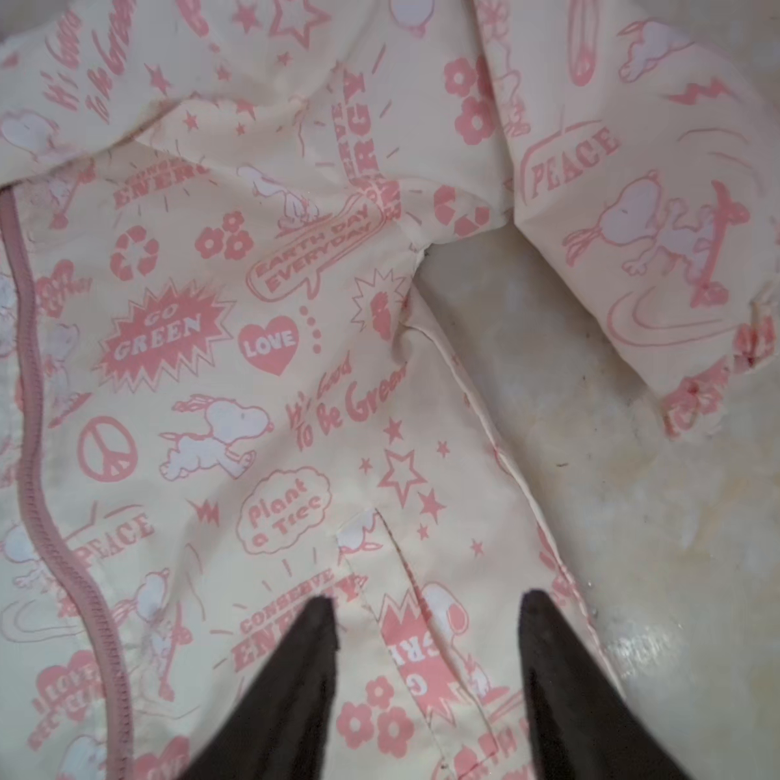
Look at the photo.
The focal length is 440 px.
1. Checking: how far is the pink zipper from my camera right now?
22.1 centimetres.
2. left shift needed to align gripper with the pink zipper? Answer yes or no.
Yes.
